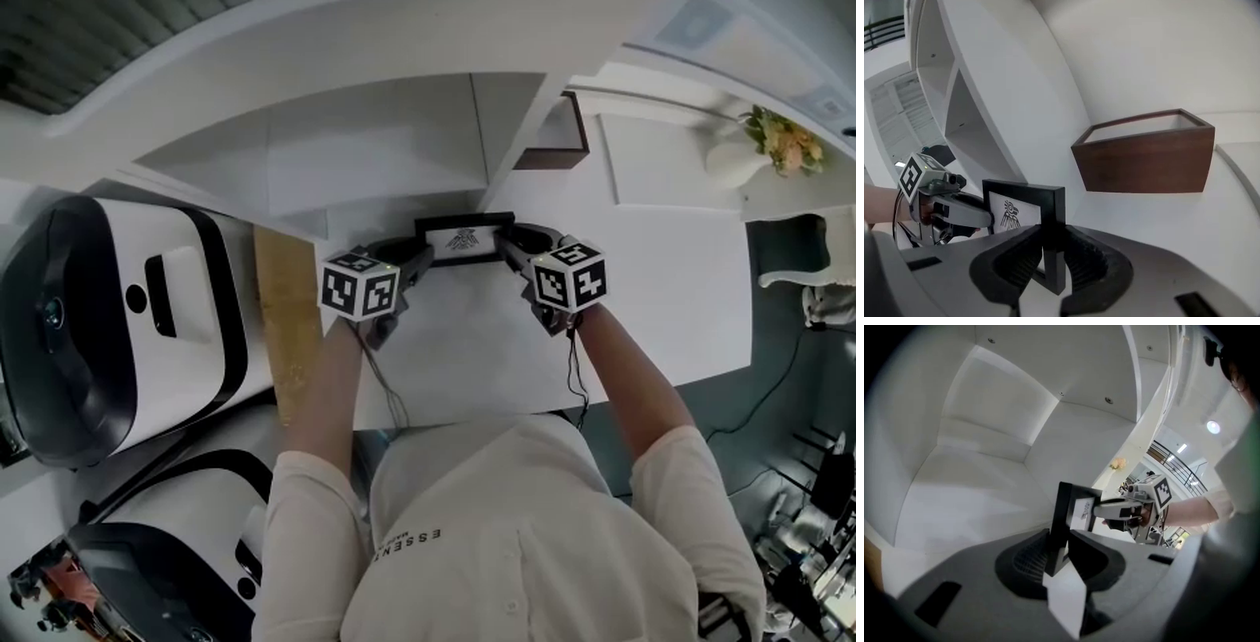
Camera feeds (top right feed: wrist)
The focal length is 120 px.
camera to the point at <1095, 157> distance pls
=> 178 millimetres
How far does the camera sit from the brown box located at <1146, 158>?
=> 140 millimetres
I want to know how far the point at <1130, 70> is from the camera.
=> 195 millimetres
